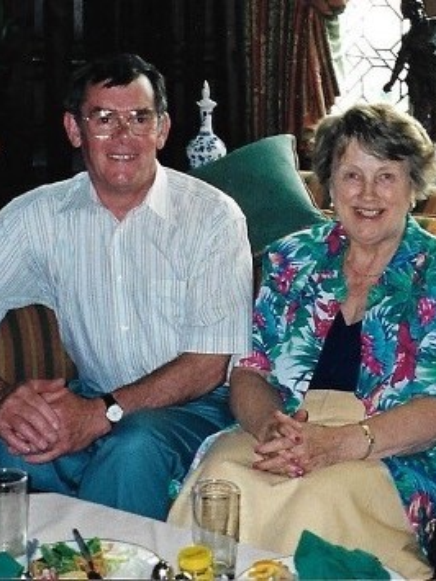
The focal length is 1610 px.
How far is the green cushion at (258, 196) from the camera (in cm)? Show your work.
Opposite edges: (199, 179), (292, 135)
Physical span ~ 22.4 cm
Apparent span = sqrt((292 - 199)**2 + (179 - 135)**2) = 103 px
Depth = focal length * physical span / apparent span = 1610 * 22.4 / 103 = 350.1 cm
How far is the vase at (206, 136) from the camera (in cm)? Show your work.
Opposite edges: (204, 81), (220, 158)
Physical span ~ 21.2 cm
Apparent span = sqrt((220 - 204)**2 + (158 - 81)**2) = 79 px
Depth = focal length * physical span / apparent span = 1610 * 21.2 / 79 = 432.1 cm
